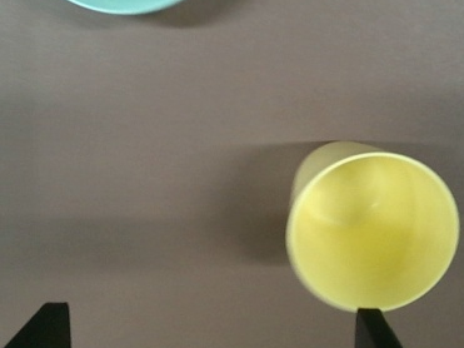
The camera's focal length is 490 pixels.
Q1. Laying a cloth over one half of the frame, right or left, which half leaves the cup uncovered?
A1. Left

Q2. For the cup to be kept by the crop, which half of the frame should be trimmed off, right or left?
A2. Left

